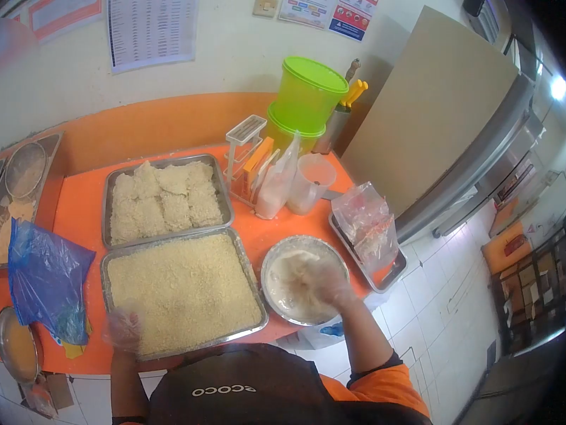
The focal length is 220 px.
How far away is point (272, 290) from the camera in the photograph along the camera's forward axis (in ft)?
1.67

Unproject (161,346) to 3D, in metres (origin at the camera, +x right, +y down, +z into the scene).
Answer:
(-0.258, 0.300, 0.357)

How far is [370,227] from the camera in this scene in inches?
24.06

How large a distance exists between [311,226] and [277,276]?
22.3 centimetres

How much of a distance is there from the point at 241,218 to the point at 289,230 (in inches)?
6.07

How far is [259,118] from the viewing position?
0.59 m

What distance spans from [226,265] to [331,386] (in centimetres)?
36.8

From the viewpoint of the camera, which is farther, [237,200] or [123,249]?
[237,200]

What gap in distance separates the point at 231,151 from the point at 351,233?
1.303 ft

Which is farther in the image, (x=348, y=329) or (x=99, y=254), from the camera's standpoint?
(x=99, y=254)

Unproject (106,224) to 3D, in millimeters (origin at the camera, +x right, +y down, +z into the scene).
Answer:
(-482, 33, 452)

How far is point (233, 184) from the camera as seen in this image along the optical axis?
2.096ft

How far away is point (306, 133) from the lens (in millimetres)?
678

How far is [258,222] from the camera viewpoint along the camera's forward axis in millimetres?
645

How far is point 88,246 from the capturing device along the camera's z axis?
43.2 cm

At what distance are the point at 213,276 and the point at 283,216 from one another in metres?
0.30

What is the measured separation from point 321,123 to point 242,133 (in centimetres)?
27.7

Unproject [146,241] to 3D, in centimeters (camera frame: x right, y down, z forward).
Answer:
(-33.9, 7.5, 46.3)

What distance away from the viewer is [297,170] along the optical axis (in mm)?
597

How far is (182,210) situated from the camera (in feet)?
1.76

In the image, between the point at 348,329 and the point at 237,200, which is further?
the point at 237,200
